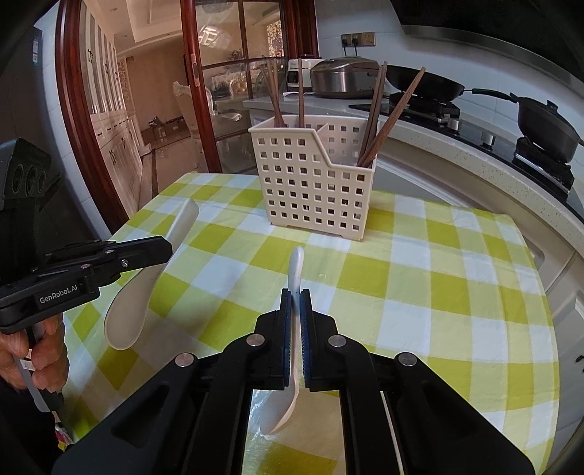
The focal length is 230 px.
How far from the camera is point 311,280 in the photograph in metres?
0.255

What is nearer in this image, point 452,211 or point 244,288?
point 244,288

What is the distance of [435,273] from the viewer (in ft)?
0.788

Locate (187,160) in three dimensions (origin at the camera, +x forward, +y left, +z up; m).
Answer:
(2.847, 1.533, 1.168)

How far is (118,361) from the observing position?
0.576 feet

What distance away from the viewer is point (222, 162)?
55.97 inches

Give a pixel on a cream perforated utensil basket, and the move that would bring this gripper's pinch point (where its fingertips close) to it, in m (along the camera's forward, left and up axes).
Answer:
[314, 182], offset (0.130, -0.024, 0.106)

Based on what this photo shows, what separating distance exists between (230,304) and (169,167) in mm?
3300

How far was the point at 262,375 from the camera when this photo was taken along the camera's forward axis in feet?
0.215

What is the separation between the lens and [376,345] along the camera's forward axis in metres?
0.188

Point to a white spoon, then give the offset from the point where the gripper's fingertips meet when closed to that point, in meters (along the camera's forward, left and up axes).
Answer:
[296, 266], offset (0.014, -0.001, 0.021)

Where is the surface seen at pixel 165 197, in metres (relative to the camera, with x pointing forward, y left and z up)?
(0.455, 0.296, 0.103)

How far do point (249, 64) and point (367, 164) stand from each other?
1411mm

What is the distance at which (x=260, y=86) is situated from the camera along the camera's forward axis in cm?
125.2

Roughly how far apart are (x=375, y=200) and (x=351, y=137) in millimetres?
132

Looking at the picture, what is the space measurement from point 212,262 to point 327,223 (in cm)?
16.3

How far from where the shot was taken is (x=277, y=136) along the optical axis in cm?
23.4

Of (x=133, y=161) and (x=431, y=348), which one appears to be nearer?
(x=431, y=348)

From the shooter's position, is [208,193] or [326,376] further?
[208,193]
